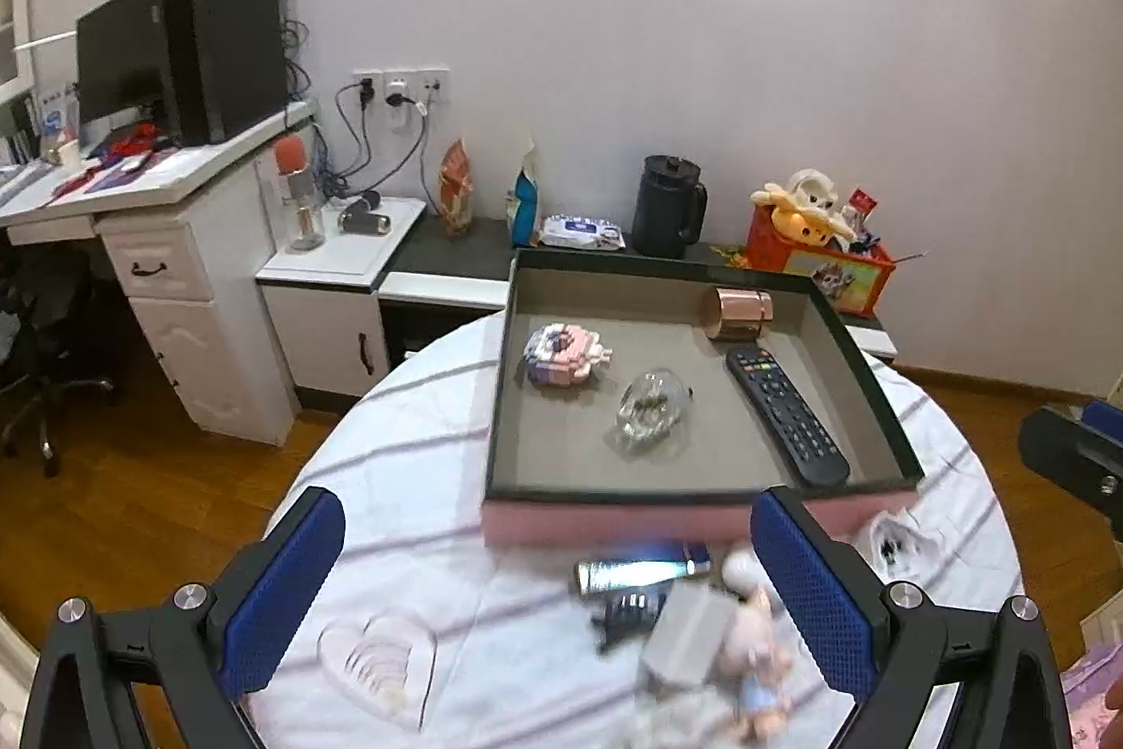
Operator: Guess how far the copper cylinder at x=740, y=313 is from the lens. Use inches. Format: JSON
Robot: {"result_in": 15.5}
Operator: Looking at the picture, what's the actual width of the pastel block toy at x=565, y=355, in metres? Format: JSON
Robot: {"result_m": 0.062}
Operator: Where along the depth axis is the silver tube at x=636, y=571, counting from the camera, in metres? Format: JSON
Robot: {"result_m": 0.252}
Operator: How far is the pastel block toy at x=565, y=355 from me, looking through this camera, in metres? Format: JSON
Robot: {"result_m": 0.353}
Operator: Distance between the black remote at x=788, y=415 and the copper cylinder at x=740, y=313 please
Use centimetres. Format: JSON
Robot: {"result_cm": 10.0}
